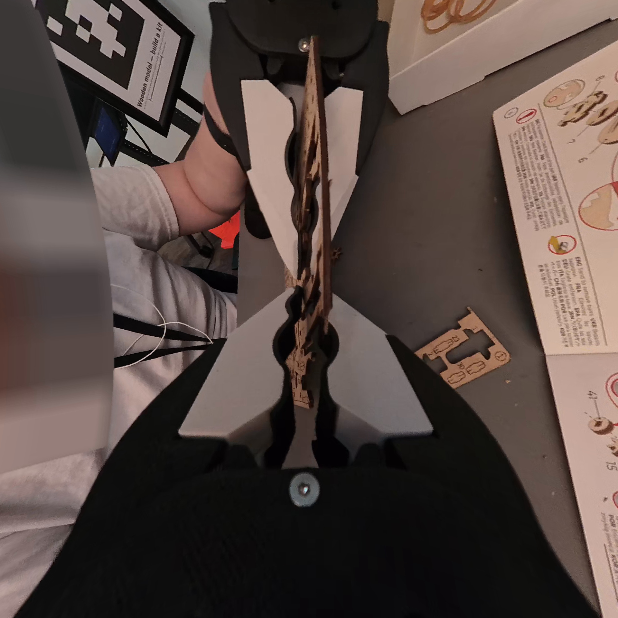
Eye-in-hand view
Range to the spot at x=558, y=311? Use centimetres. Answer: 11 centimetres
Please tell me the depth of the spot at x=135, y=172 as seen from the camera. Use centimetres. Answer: 35 centimetres
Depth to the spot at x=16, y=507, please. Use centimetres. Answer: 22 centimetres
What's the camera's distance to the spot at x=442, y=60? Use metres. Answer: 0.16 metres
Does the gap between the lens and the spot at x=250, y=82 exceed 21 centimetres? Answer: nope
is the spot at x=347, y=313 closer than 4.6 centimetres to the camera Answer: nope
